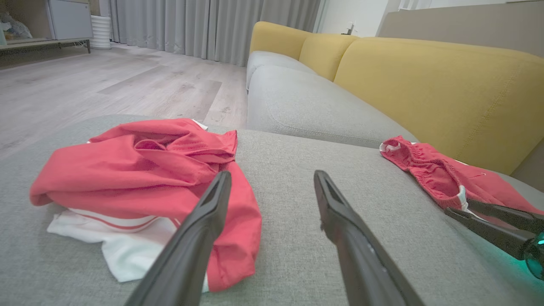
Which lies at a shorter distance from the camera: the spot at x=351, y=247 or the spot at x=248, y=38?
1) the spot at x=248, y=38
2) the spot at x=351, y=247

2

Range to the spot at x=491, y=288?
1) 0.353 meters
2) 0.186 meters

2

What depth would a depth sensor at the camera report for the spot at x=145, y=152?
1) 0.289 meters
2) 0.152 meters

2

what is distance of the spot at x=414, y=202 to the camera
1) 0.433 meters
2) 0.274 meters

2

